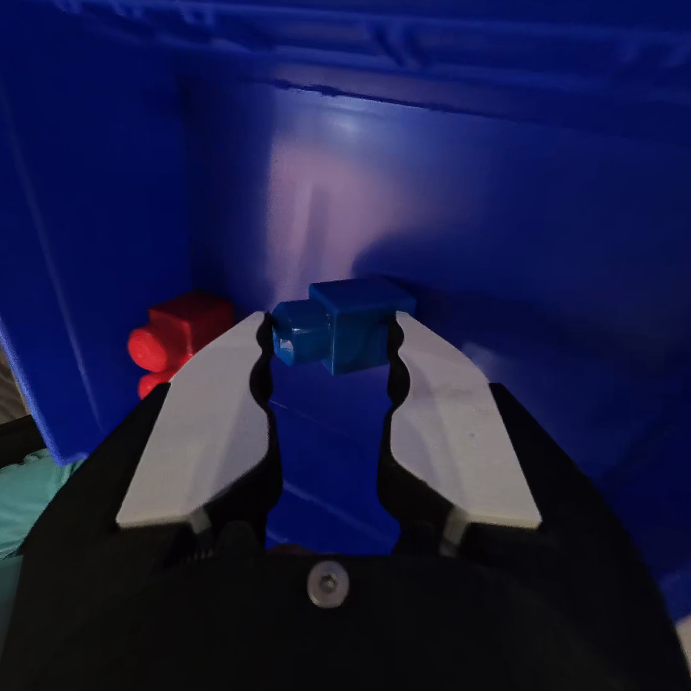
How much deeper does the red block near column 178, row 332 sit in the image than the blue bin near column 499, row 154? Tell me briefly.
59 millimetres farther.
How much deeper does the spot at pixel column 239, row 218 sit in the image than the spot at pixel column 468, row 381? Tell me briefly.
95 millimetres farther.
How much deeper does the spot at pixel column 164, row 83 sit in the image than the spot at pixel column 102, row 507? Tell me briefly.
100 millimetres farther.
